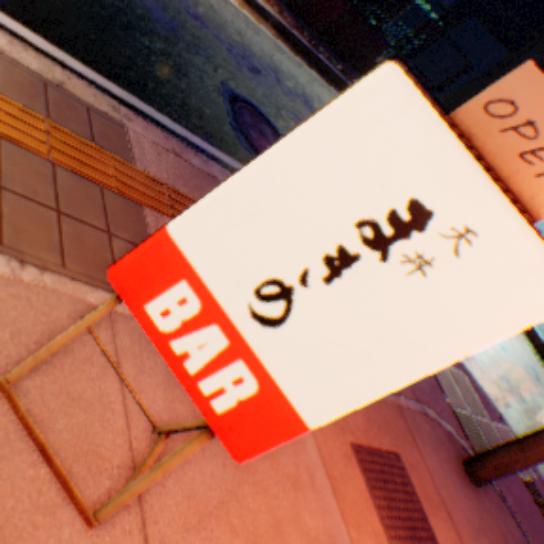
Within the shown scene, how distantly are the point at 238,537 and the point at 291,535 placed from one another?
41 centimetres

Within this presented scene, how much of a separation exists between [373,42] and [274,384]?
15.0 m

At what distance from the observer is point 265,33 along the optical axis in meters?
10.7

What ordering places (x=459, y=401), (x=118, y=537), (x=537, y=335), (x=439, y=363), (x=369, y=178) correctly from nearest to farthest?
1. (x=369, y=178)
2. (x=439, y=363)
3. (x=118, y=537)
4. (x=459, y=401)
5. (x=537, y=335)

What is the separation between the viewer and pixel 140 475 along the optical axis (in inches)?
89.1

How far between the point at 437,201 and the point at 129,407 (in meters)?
1.57

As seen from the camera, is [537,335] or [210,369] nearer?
[210,369]

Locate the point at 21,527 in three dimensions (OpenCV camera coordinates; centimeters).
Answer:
(-80, 79, 198)

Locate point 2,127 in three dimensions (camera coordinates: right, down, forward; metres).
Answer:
(-1.36, -0.72, 2.79)

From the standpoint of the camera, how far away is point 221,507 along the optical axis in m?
2.86

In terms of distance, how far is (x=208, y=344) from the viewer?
2.11 m

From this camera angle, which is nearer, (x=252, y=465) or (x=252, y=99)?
(x=252, y=465)

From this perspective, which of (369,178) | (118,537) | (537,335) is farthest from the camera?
(537,335)

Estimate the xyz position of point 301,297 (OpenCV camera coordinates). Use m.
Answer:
(0.07, 0.06, 1.97)

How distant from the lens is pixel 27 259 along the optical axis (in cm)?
252

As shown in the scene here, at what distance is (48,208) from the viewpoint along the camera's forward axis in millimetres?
2804

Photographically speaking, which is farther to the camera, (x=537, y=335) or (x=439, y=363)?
(x=537, y=335)

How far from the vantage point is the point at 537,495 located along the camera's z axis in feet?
22.6

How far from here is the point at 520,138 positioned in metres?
1.75

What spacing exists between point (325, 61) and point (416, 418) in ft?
31.1

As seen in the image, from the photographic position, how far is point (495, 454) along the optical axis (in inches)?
218

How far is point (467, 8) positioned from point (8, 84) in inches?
2537

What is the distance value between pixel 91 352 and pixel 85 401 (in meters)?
0.23
